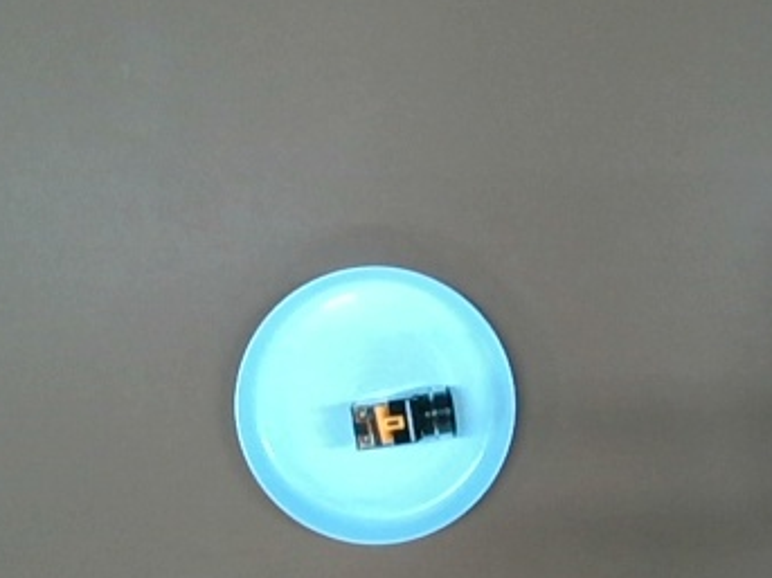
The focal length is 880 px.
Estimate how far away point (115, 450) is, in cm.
59.6
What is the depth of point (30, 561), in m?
0.602
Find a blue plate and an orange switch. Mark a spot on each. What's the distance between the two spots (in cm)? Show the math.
Blue plate: at (307, 464), depth ≈ 59.8 cm
Orange switch: at (404, 421), depth ≈ 56.3 cm
Difference across the image ≈ 7.4 cm
Depth difference = 59.8 − 56.3 = 3.5 cm
Distance = √(difference across the image² + depth difference²) = √(7.4² + 3.5²) = 8.2 cm
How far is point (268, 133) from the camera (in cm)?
57.7
